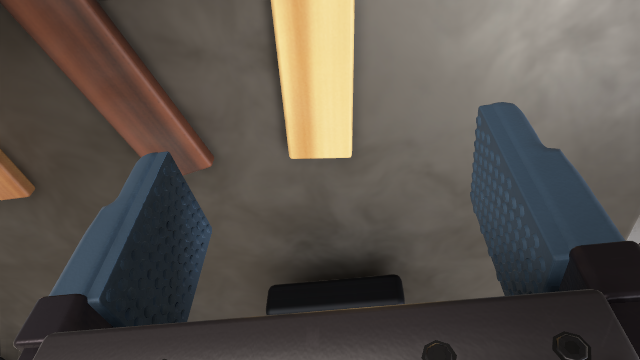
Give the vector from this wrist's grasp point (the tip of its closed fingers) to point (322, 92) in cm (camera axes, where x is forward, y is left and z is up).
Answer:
(15.0, 0.0, 5.9)

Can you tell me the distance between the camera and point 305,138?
0.308 meters

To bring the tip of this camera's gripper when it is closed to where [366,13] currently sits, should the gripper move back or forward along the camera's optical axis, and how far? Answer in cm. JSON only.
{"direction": "forward", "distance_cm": 12.6}

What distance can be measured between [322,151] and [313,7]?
0.110 metres

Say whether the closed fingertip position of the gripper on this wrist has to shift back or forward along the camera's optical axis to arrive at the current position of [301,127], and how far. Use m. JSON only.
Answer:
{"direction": "forward", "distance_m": 0.170}

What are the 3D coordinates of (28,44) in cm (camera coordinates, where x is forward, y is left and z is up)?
(27.5, 19.7, 9.2)

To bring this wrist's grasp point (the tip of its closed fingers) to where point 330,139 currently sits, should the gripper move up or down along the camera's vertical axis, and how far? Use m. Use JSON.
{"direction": "up", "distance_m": 0.029}

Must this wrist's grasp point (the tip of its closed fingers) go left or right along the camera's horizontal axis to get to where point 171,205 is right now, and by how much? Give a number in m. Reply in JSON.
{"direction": "left", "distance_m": 0.047}

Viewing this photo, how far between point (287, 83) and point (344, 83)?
0.127ft

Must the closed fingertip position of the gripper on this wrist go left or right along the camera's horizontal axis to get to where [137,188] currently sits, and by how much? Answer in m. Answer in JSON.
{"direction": "left", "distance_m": 0.053}

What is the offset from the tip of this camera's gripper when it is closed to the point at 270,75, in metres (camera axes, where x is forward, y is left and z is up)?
(0.156, 0.037, 0.072)

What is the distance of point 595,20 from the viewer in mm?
257

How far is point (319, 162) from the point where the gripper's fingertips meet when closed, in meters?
0.210

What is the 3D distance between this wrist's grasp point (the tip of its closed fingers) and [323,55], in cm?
15.3

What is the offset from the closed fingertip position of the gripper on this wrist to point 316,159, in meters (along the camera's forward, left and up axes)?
(0.208, 0.005, 0.016)

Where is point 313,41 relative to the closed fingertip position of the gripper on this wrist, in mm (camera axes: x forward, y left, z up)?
(125, 6, 86)

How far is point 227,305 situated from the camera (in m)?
0.500

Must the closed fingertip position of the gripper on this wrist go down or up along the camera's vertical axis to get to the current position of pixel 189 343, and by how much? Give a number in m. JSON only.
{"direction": "down", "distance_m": 0.028}

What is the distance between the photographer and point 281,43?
0.258 meters

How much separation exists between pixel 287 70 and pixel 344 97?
4.4 cm
